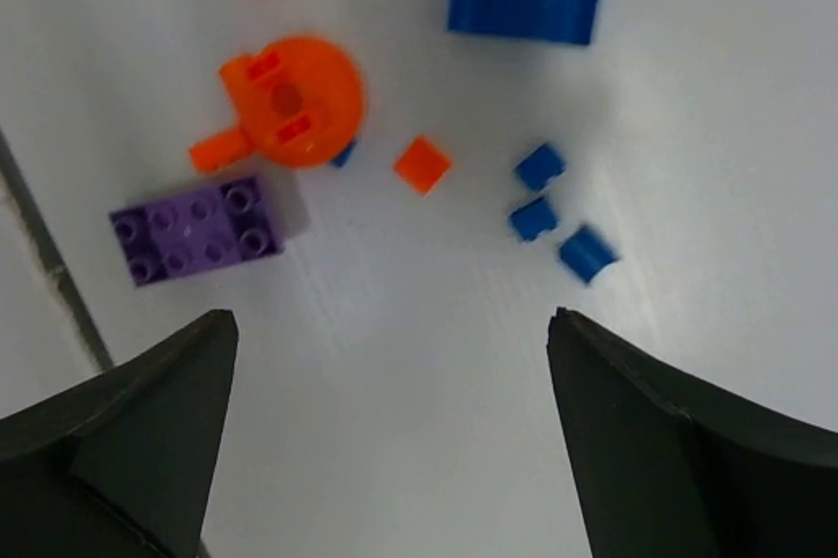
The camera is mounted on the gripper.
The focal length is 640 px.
How far must I translate sideways so my jaws align with the purple lego near (207, 228) in mm?
68 mm left
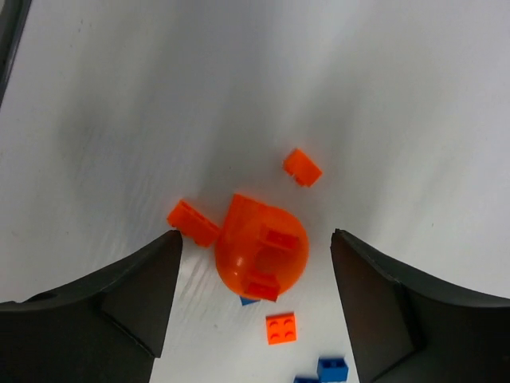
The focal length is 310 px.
How far must I translate sideways so my jaws align with the orange rounded lego near (260, 251) in mm?
3 mm right
